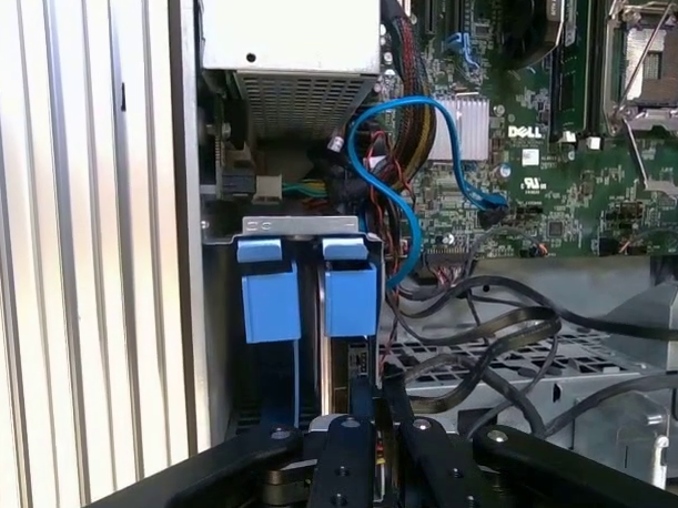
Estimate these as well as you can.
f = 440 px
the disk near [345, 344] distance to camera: 17.8 centimeters
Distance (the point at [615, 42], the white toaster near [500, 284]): no white toaster in view
